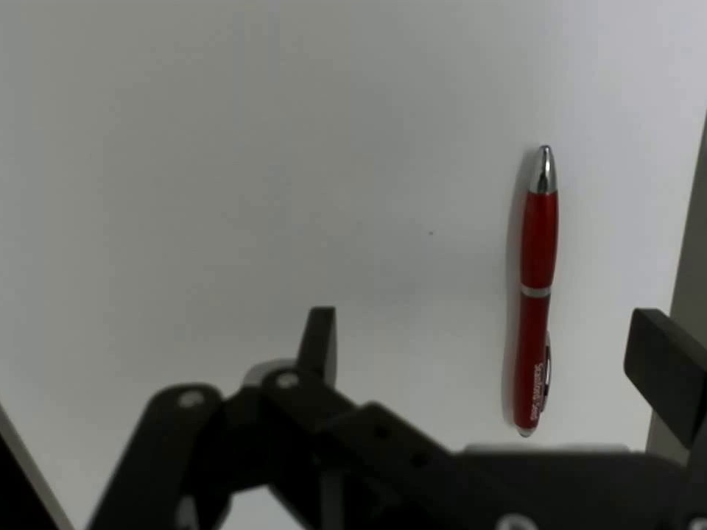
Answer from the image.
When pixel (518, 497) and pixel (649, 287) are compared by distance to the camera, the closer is pixel (518, 497).
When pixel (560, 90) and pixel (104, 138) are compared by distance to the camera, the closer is pixel (560, 90).
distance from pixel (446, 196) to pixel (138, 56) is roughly 12 centimeters
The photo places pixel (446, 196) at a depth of 20 centimeters.
